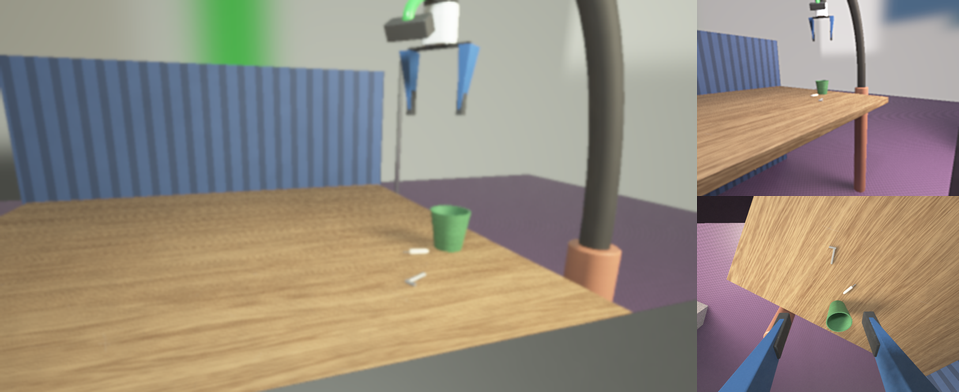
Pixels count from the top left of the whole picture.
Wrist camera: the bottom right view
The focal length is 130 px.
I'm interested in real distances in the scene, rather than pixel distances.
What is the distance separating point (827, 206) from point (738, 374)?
35.1 centimetres

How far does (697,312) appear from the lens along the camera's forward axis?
1272mm

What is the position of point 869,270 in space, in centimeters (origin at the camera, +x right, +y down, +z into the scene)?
(12.8, -7.0, 38.5)

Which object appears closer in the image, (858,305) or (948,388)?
(858,305)

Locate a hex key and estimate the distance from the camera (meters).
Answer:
(833,253), 0.353 meters

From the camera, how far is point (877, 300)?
438mm

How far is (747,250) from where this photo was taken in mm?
354

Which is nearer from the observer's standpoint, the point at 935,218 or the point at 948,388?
the point at 935,218

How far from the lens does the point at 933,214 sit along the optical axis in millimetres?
313

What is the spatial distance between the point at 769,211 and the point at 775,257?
0.112m

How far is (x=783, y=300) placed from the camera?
1.430 feet

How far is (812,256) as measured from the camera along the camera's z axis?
36.3 centimetres

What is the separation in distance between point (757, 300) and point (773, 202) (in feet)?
4.130

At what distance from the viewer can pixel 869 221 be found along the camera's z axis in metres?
0.320

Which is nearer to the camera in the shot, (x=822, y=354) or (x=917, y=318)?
(x=917, y=318)

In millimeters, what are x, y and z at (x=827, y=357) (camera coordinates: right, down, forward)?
(-9, 927, 1839)

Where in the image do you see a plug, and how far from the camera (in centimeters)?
(849, 289), 40.6 centimeters

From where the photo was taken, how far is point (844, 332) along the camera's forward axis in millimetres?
513

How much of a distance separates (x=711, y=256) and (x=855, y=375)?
242.3 cm

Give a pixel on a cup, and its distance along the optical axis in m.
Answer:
[838,318], 0.439 m
